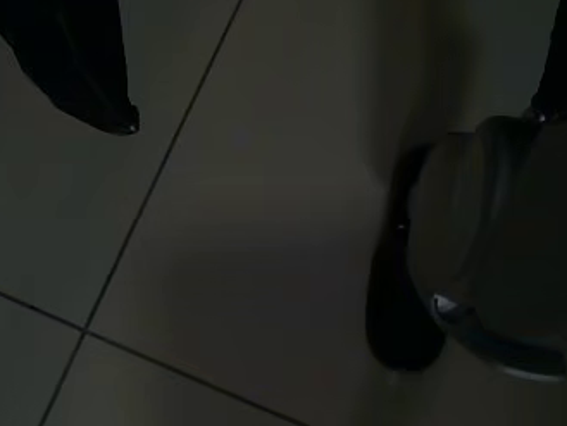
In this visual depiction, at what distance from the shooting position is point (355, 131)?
637mm

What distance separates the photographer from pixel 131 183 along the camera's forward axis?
2.125 feet

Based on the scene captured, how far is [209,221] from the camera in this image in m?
0.629

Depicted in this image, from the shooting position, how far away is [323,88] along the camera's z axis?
65.0 centimetres

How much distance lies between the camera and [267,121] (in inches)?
25.46

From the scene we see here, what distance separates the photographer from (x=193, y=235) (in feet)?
2.057

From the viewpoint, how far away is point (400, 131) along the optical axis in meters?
0.635

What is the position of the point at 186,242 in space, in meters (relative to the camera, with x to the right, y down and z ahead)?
(-0.088, 0.026, 0.626)

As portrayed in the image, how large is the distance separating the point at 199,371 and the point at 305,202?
0.177 metres

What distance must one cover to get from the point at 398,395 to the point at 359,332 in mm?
62

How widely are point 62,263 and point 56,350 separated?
80mm

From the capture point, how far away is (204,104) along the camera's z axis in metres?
0.657

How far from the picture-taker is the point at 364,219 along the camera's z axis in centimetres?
61.8

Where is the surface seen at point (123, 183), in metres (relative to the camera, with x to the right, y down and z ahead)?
(-0.152, -0.028, 0.649)

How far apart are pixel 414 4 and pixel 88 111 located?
0.615 metres

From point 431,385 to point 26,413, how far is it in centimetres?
35.4

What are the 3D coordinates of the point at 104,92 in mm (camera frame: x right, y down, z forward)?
(-25, -17, 97)

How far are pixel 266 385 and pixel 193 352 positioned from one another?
0.228ft
